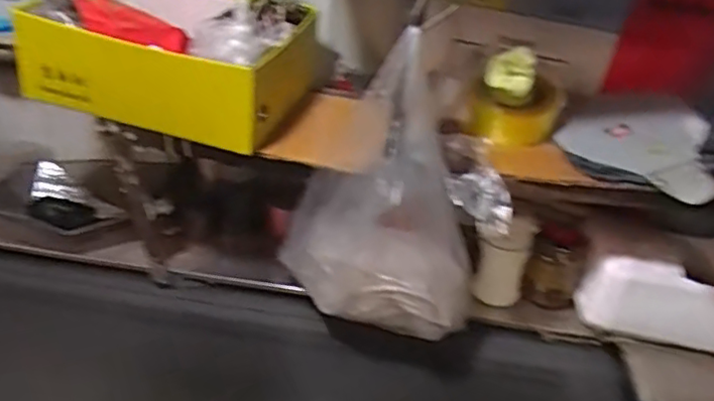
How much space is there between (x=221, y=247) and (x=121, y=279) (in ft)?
0.569

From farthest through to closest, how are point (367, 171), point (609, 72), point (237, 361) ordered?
point (609, 72), point (237, 361), point (367, 171)

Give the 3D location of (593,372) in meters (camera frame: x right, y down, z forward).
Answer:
(0.337, 0.245, 0.926)

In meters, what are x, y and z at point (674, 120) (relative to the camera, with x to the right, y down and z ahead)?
(0.421, -0.106, 0.864)

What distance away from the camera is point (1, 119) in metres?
1.185

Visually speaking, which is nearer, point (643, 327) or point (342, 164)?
point (342, 164)

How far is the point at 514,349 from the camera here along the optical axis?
0.969 meters

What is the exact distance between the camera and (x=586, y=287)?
973mm

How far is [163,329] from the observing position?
93.3 centimetres

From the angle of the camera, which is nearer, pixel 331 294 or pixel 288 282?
pixel 331 294

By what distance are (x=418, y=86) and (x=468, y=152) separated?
128 mm

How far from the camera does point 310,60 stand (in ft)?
3.209

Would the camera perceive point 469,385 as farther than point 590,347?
No

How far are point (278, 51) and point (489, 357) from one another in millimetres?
531

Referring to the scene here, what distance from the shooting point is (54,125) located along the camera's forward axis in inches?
48.06

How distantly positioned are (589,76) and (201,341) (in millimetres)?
707

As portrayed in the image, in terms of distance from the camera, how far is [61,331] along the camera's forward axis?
931mm

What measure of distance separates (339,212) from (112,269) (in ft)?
1.413

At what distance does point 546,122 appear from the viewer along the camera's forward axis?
91.6 cm

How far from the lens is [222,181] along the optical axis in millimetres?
1075

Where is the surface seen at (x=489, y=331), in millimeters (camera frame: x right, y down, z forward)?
(203, 201, 994)

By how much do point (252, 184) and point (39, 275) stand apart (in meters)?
0.361

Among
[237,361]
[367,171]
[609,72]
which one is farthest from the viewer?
[609,72]
